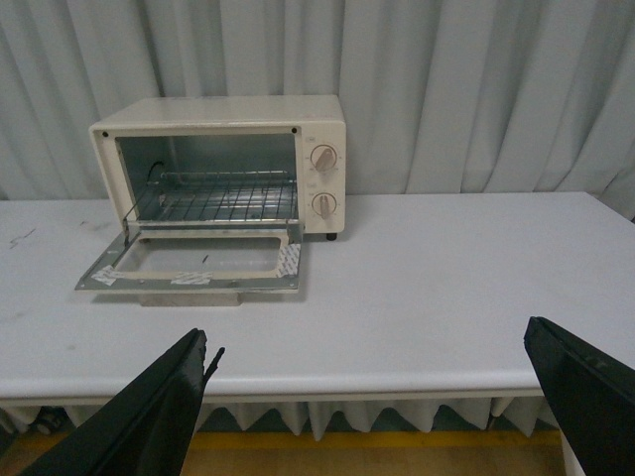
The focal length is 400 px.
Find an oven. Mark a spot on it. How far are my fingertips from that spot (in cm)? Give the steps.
Where the fingertips would meet: pixel (349, 331), depth ~ 10.0 cm
Oven: pixel (219, 182), depth ~ 74.8 cm
Ahead = object depth - fingertip depth = 74.8 - 10.0 = 64.8 cm
Right of the fingertips ~ -19.4 cm
Down from the fingertips ~ -13.6 cm
Distance = sqrt(ahead**2 + right**2 + down**2) = sqrt(64.8**2 + (-19.4)**2 + (-13.6)**2) = 69.0 cm
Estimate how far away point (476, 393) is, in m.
0.409
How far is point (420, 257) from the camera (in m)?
0.630
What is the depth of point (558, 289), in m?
0.547
